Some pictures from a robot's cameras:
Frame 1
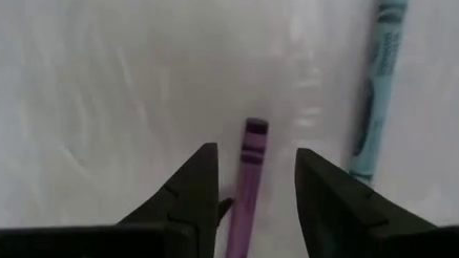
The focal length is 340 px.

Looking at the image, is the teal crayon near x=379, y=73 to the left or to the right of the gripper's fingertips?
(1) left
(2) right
(2) right
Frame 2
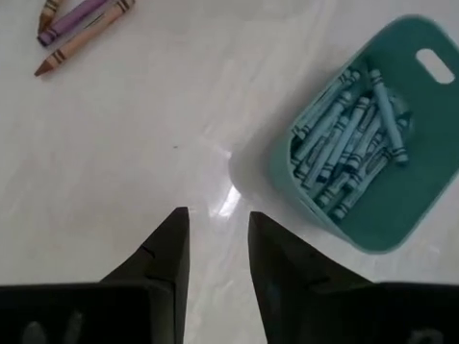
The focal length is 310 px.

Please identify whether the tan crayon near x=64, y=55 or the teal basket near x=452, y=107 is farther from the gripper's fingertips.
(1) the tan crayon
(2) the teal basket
(2) the teal basket
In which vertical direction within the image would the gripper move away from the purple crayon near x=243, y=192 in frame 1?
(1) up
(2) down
(1) up
